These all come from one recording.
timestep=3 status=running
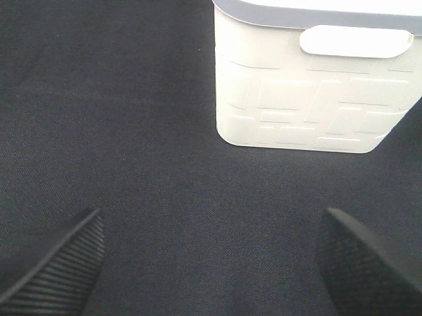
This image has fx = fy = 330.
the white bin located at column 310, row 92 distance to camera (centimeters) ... 33.1
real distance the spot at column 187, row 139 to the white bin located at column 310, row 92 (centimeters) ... 17.5
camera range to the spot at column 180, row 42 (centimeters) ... 55.5
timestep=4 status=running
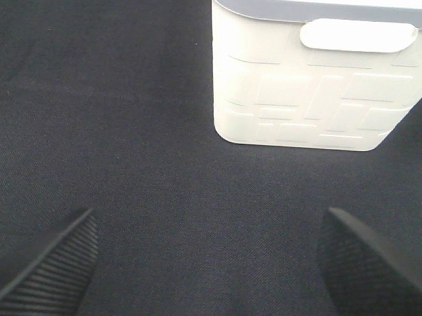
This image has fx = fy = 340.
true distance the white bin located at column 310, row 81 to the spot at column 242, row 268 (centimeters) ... 19.5
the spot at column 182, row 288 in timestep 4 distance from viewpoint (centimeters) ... 33.6
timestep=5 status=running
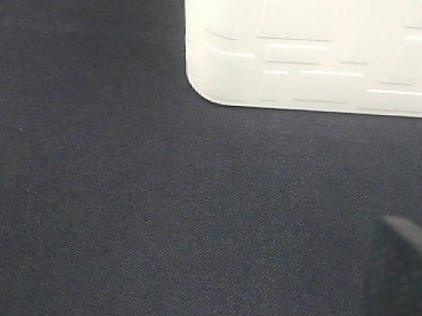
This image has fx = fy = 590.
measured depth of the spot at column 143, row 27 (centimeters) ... 46.7
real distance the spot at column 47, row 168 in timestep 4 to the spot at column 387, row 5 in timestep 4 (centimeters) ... 37.6
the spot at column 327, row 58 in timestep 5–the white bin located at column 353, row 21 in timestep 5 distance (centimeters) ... 3.6
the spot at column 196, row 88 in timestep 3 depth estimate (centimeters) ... 49.4
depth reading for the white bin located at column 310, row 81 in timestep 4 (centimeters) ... 32.1
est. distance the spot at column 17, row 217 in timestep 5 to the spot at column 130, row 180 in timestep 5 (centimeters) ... 7.7
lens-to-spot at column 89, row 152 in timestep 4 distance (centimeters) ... 41.7
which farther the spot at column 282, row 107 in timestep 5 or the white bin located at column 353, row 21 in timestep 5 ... spot at column 282, row 107 in timestep 5
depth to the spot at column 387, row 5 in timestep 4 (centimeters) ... 24.8
